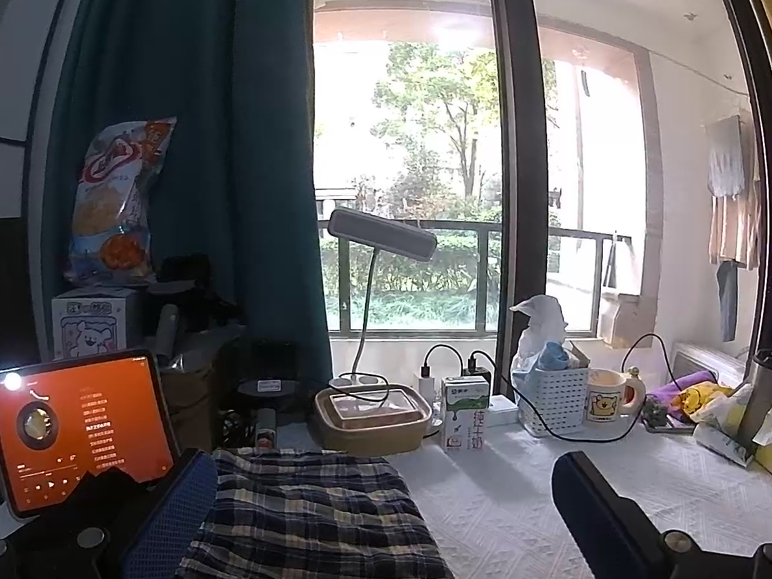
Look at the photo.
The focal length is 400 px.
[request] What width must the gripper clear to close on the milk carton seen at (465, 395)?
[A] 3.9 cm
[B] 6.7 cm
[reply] [B] 6.7 cm
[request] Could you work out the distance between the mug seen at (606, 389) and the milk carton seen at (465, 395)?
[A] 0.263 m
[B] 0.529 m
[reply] [A] 0.263 m
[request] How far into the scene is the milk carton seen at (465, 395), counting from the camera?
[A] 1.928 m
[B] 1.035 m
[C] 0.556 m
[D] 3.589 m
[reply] [C] 0.556 m
